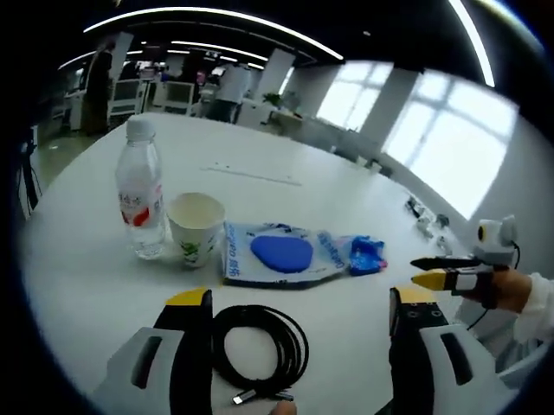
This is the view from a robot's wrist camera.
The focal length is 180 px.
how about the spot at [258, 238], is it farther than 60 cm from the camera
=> no
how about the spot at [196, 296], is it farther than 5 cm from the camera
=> yes
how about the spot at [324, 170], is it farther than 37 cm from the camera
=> yes
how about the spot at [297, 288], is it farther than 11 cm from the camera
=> yes
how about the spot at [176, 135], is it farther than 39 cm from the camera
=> yes
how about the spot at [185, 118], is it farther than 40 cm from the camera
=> yes
